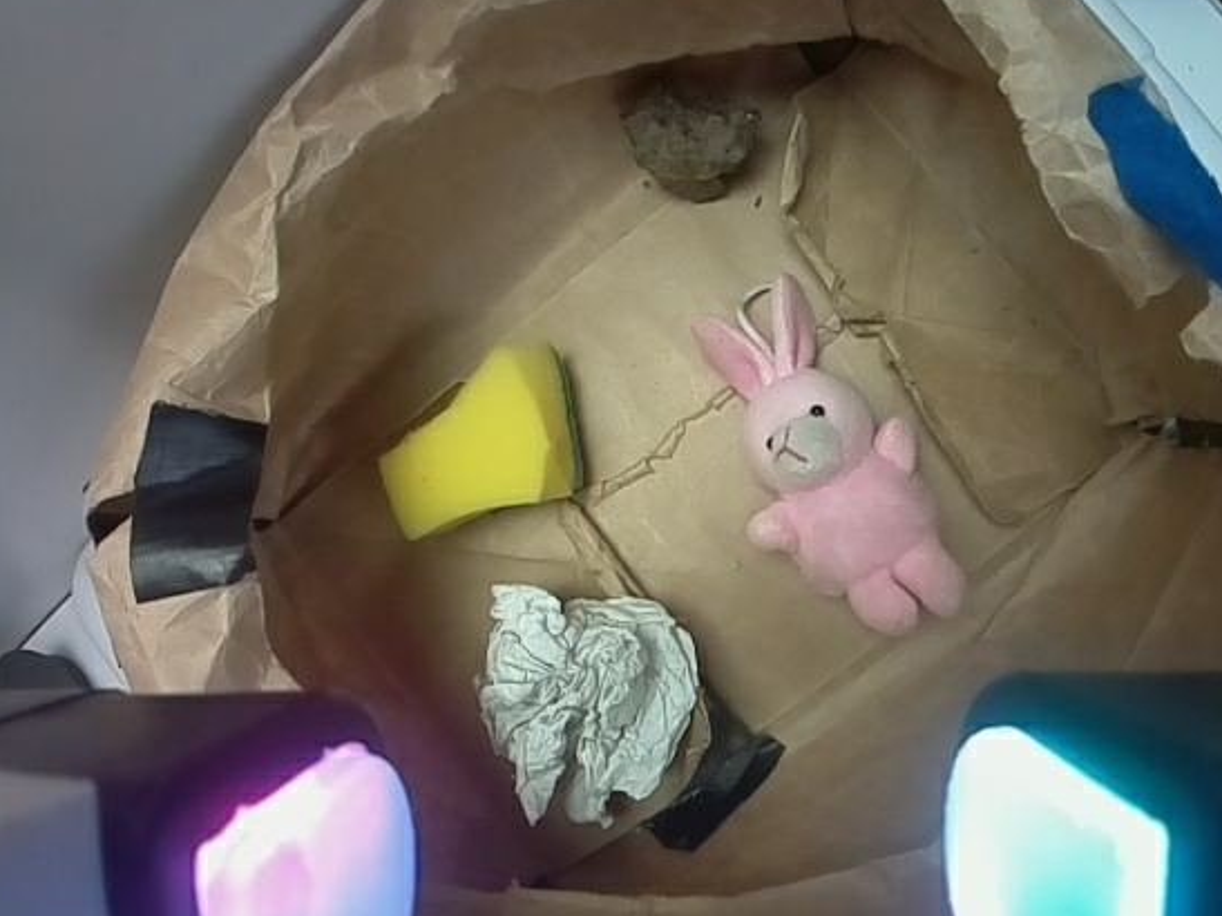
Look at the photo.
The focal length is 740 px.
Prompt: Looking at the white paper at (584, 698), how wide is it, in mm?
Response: 60 millimeters.

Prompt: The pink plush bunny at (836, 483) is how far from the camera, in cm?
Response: 20.4 centimeters.

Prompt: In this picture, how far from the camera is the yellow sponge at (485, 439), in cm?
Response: 20.8 centimeters.

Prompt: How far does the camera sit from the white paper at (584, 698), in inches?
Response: 8.0 inches.

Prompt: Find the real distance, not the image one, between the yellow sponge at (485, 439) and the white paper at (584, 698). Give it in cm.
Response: 7.7 centimeters.

